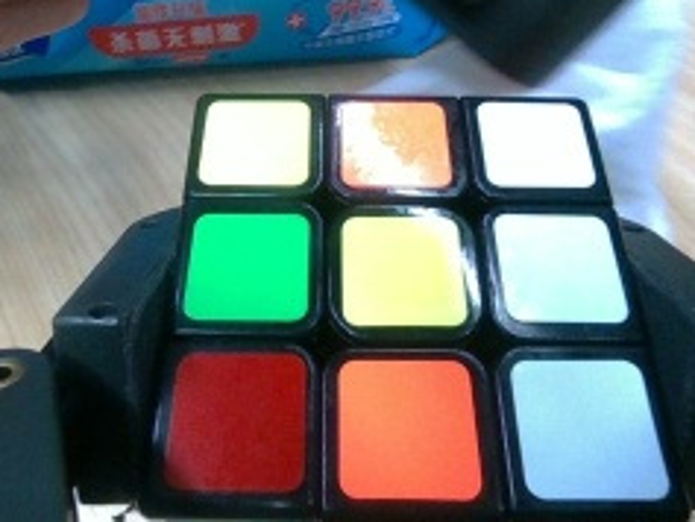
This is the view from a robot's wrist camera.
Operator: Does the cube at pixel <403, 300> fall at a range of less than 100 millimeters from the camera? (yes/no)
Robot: yes
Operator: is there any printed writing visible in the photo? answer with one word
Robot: yes
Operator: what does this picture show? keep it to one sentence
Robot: a scrambled 3x3 puzzle cube with colored stickers is held between black gripper parts above a light wood-look surface, with a blue pack behind it.
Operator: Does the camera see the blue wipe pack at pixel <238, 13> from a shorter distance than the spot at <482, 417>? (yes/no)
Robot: no
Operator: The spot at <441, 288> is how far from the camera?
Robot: The distance from the camera to the spot at <441, 288> is 81 millimeters.
